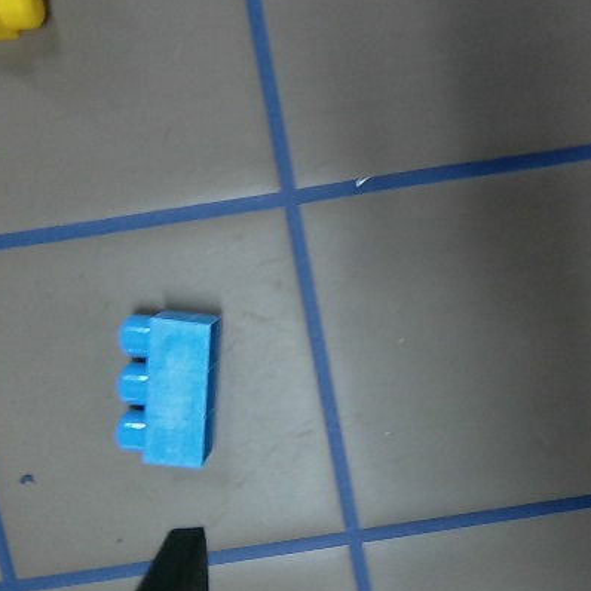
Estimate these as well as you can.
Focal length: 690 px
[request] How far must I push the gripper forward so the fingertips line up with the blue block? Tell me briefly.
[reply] Roughly 265 millimetres ahead of the tips.
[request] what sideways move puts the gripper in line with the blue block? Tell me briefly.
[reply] Around 136 millimetres left.
